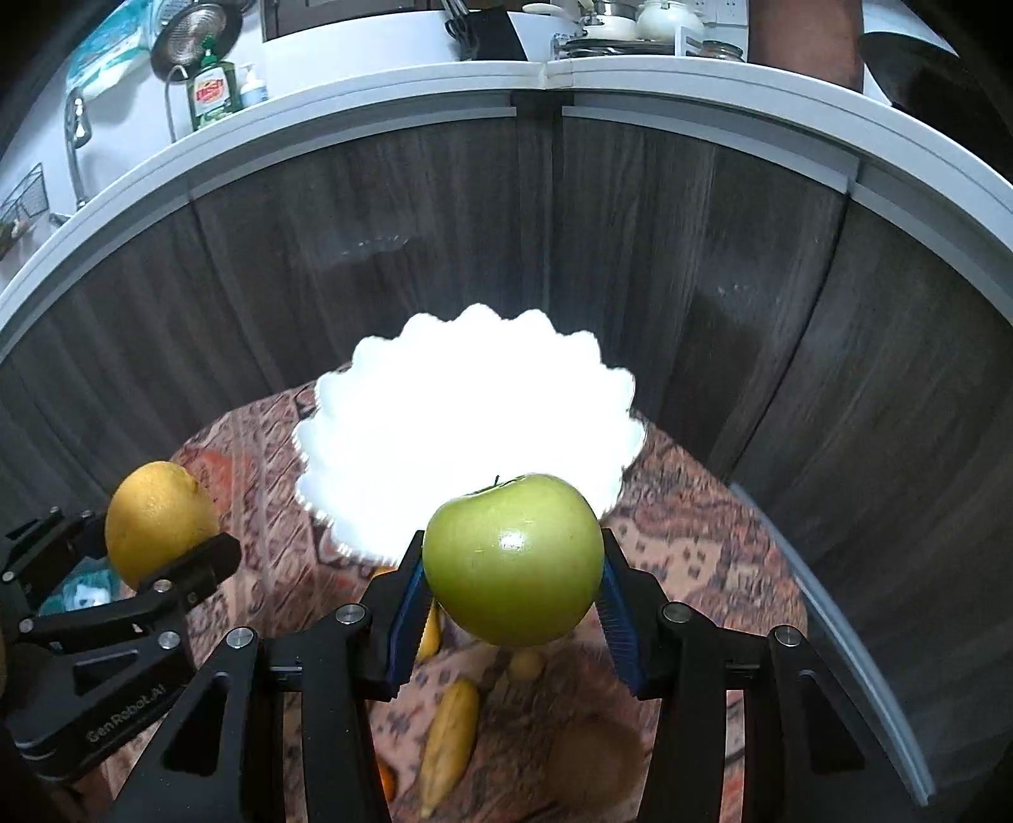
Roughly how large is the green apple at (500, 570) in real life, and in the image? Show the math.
Actual size ~ 4.4 cm
Opposite edges: (433, 593), (602, 536)
Size in pixels = sqrt((602 - 433)**2 + (593 - 536)**2) = 178 px
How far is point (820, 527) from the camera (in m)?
0.272
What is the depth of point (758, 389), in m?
0.298
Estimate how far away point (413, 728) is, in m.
0.202
